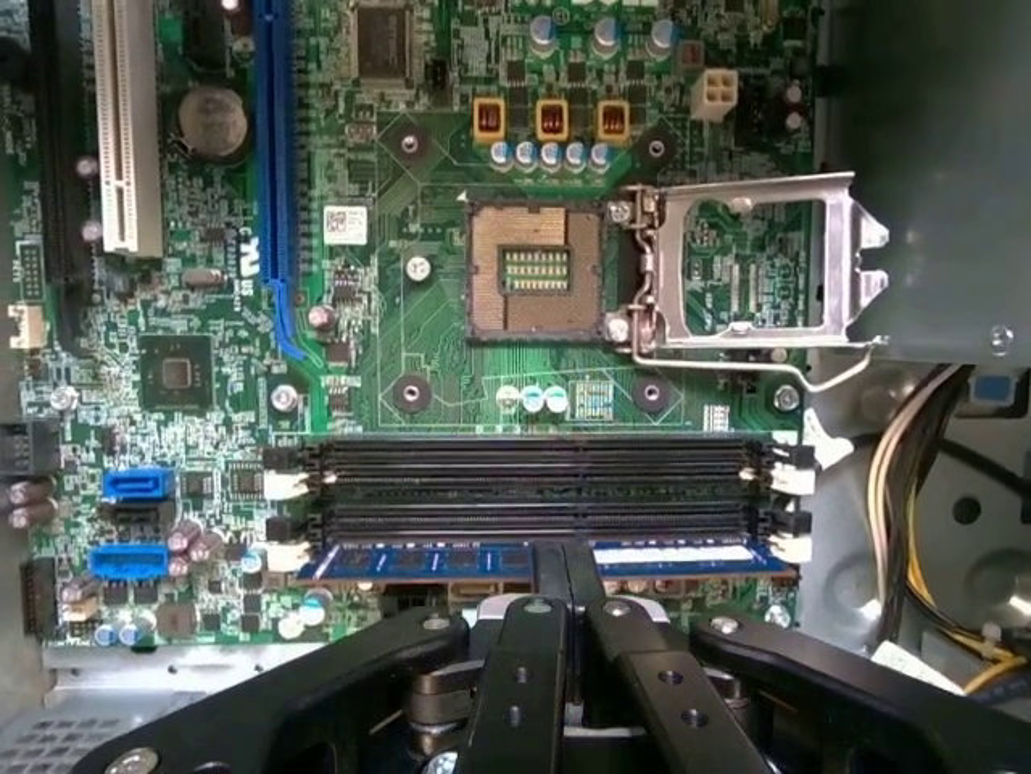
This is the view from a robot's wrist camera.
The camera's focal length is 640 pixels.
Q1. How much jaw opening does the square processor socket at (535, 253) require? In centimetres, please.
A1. Approximately 4.0 cm.

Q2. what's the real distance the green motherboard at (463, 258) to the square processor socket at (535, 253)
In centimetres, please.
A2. About 2.2 cm, straight-line.

